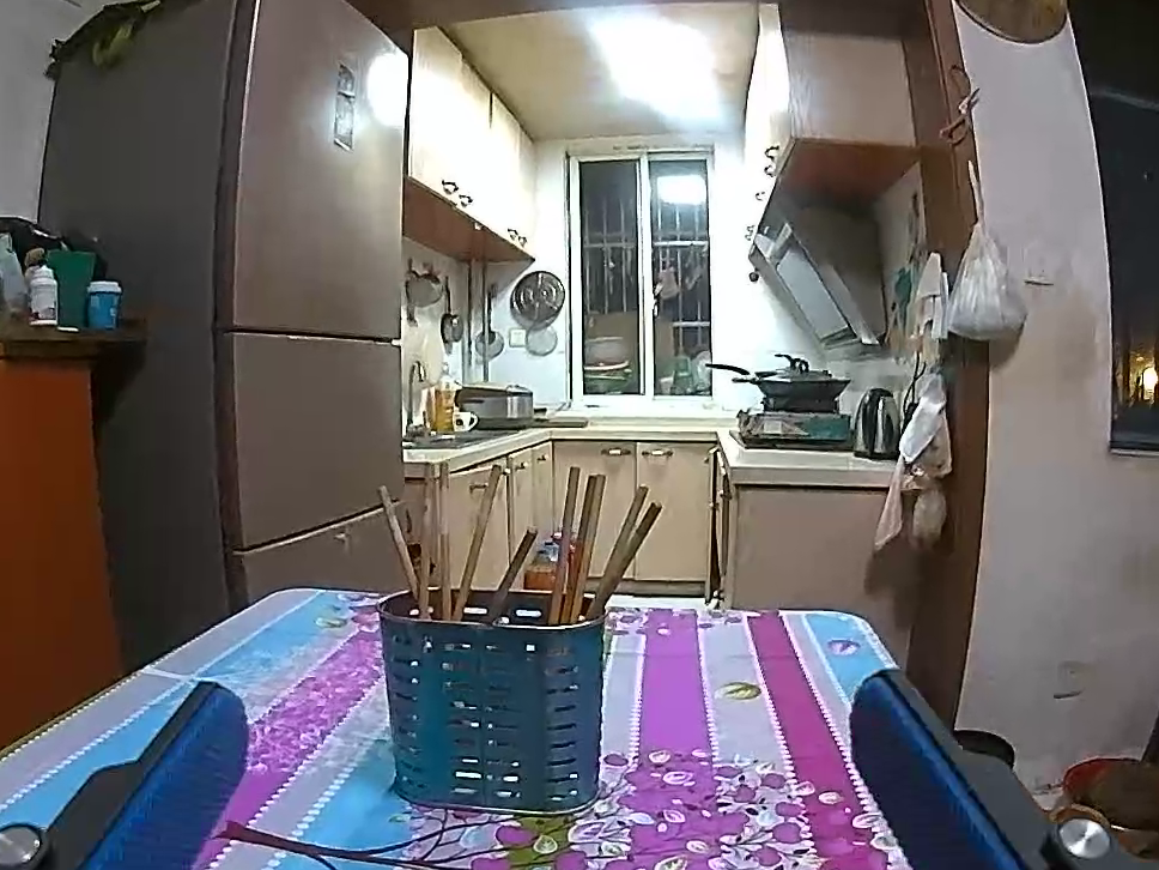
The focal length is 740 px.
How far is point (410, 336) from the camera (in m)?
3.107
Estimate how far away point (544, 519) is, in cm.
326.7
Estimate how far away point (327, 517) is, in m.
1.313
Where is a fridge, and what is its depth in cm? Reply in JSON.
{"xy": [230, 163], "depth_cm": 101.9}
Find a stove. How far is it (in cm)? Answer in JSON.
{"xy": [762, 429], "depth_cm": 237.4}
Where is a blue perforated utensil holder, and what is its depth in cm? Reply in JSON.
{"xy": [496, 710], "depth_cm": 45.5}
